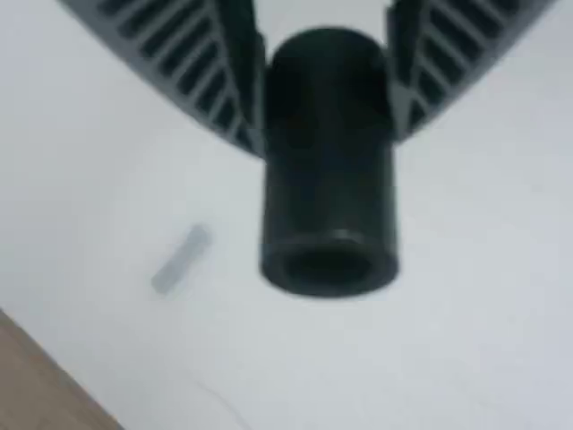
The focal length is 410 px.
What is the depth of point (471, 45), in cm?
7.6
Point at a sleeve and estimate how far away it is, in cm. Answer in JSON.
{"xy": [326, 196], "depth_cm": 8.8}
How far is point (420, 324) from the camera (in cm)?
28.2
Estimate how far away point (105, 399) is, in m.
0.263
